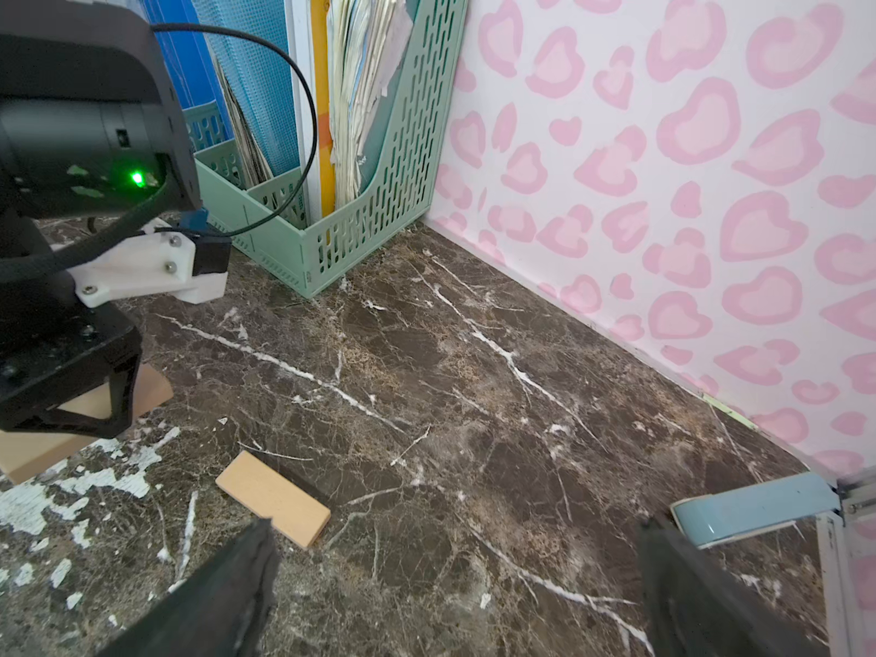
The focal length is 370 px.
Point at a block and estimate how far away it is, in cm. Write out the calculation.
Position in the image: (249, 480)
Edges: (228, 466), (320, 531)
Size in the image = √((320 - 228)² + (531 - 466)²) = 113 px
True size ≈ 9.1 cm
Depth = focal length · true size / size in the image = 370 · 9.1 / 113 = 29.8 cm
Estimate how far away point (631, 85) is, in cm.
37.7
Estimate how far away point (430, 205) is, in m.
0.586
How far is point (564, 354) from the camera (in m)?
0.471
